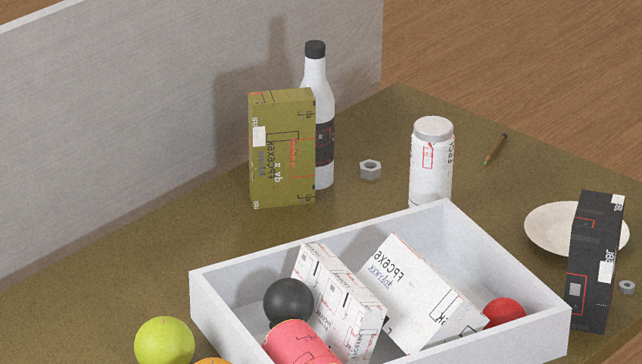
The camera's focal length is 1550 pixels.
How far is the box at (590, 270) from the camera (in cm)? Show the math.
True span ≈ 18.4 cm
Edge pixels: (583, 330), (601, 193)
Apparent span = √((601 − 583)² + (330 − 193)²) = 138 px
Distance from the camera = focal length × true span ÷ apparent span = 1550 × 18.4 ÷ 138 = 206.7 cm
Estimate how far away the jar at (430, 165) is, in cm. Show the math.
True span ≈ 12.5 cm
Edge pixels: (429, 202), (433, 116)
Apparent span = √((433 − 429)² + (202 − 116)²) = 86 px
Distance from the camera = focal length × true span ÷ apparent span = 1550 × 12.5 ÷ 86 = 225.3 cm
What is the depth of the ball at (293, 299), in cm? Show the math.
True span ≈ 6.5 cm
Edge pixels: (262, 303), (313, 297)
Apparent span = √((313 − 262)² + (303 − 297)²) = 51 px
Distance from the camera = focal length × true span ÷ apparent span = 1550 × 6.5 ÷ 51 = 197.5 cm
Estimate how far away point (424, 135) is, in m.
2.199
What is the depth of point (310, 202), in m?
2.319
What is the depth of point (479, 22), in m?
4.402
